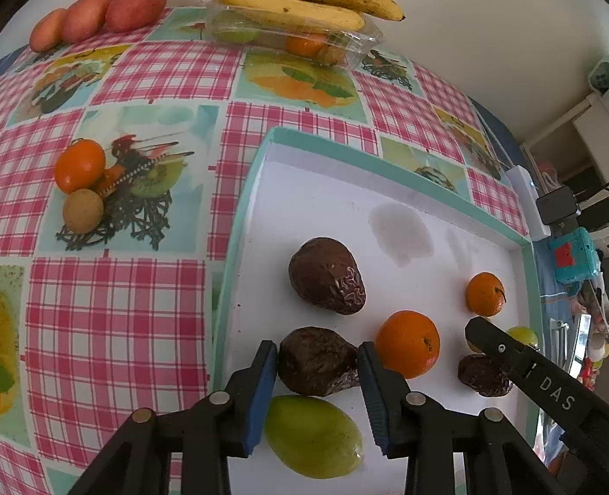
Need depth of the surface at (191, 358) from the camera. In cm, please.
12.0 cm
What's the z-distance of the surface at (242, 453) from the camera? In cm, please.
5.6 cm
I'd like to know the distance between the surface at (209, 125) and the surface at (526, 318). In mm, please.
349 mm
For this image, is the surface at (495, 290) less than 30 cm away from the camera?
Yep
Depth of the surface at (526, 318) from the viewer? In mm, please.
208 mm
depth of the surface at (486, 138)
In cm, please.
34.4 cm
